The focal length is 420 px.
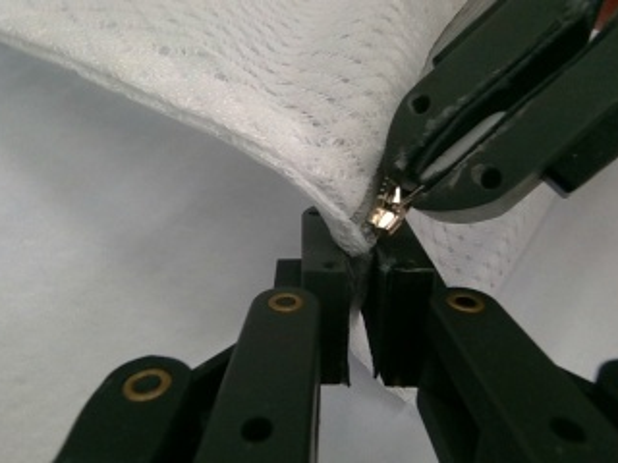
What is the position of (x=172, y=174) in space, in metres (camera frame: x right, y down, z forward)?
(-0.040, -0.017, 0.124)

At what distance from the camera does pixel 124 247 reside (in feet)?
0.372

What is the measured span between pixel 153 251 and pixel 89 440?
7.5 cm

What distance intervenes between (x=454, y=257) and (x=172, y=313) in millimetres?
92

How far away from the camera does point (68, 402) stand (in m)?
0.099

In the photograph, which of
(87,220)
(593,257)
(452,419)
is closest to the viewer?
(452,419)

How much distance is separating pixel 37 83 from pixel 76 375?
83 mm

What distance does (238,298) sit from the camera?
11.9cm

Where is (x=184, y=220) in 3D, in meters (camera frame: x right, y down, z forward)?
(-0.036, -0.003, 0.121)

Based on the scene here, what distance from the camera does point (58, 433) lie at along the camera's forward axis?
96mm

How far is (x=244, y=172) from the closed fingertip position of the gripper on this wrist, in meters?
0.043

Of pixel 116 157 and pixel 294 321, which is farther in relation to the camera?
pixel 116 157

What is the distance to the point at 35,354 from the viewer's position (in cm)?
9.9

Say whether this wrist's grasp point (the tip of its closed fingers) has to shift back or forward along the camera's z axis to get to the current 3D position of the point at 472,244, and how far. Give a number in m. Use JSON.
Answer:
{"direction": "forward", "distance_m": 0.035}

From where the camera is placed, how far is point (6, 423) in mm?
94

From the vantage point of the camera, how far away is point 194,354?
0.111 meters

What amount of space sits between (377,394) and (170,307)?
65mm

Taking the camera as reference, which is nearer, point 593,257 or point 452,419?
point 452,419

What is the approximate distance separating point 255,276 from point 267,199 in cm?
2.5

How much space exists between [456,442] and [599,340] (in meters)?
0.129

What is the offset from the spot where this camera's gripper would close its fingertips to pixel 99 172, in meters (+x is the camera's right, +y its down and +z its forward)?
(-0.069, -0.023, 0.005)

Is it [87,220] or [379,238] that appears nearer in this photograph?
[379,238]

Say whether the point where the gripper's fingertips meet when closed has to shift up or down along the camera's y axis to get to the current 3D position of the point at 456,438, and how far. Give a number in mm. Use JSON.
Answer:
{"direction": "down", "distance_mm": 24}

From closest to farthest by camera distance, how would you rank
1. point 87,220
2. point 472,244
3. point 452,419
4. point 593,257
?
1. point 452,419
2. point 87,220
3. point 472,244
4. point 593,257

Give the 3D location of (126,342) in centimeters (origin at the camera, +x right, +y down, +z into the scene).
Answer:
(-4.7, 2.8, 10.6)

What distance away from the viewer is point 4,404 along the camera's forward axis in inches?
3.73

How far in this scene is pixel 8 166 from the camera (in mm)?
110
